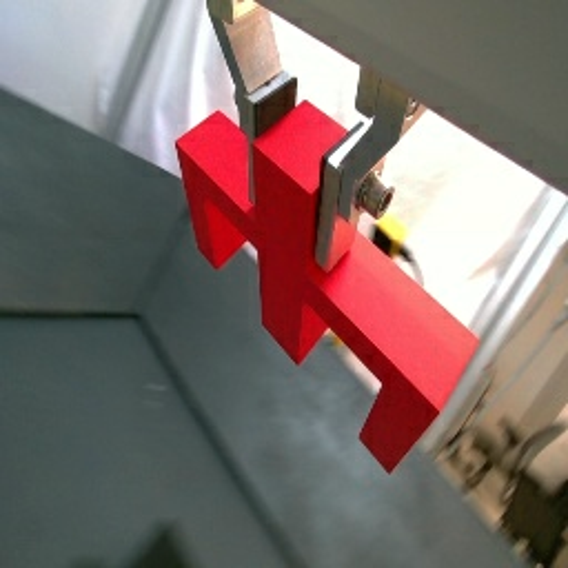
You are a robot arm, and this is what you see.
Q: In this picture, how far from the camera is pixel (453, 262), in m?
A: 0.530 m or so.
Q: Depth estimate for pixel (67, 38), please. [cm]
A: Estimated at 85.8 cm.
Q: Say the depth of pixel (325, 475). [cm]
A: Looks like 45.3 cm.
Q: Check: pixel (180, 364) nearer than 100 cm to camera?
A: Yes.
